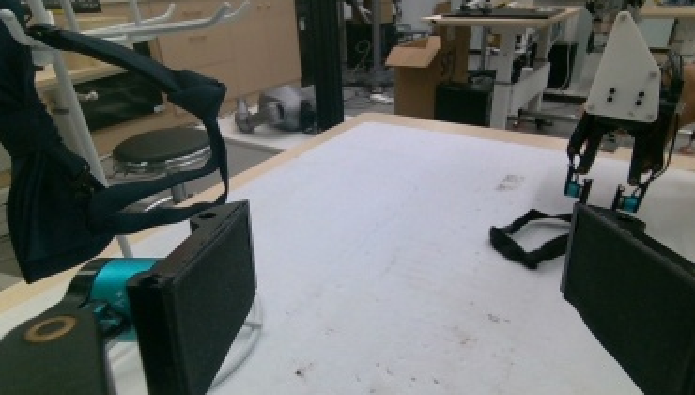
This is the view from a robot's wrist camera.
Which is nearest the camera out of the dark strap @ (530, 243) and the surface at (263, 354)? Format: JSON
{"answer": "surface at (263, 354)"}
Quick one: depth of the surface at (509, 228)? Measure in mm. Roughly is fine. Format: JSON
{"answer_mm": 396}
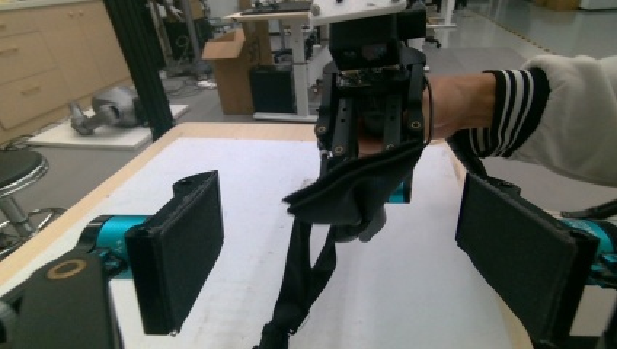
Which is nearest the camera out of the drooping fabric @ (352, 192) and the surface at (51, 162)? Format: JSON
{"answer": "drooping fabric @ (352, 192)"}
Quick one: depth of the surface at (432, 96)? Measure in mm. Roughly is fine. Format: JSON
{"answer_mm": 260}
